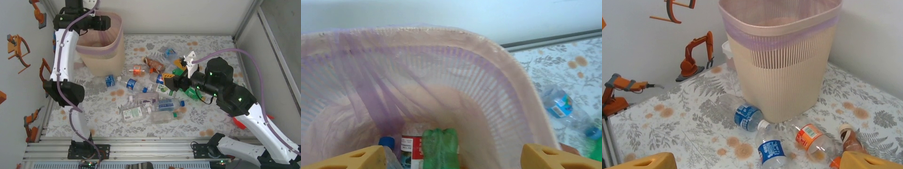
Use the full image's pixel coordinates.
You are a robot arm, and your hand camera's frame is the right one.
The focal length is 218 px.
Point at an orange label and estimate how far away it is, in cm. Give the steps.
Location: (811, 136)
Endpoints: (800, 143), (816, 127)
Span in the image = √((816 - 800)² + (143 - 127)²) = 23 px
Actual span ≈ 5.3 cm
Depth = focal length · actual span / span in the image = 218 · 5.3 / 23 = 50.2 cm
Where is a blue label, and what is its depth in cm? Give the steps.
Location: (743, 115)
Endpoints: (739, 125), (751, 105)
Span in the image = √((751 - 739)² + (125 - 105)²) = 23 px
Actual span ≈ 6.1 cm
Depth = focal length · actual span / span in the image = 218 · 6.1 / 23 = 57.8 cm
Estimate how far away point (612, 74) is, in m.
0.684
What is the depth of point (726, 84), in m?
0.745
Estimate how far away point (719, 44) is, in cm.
88.3
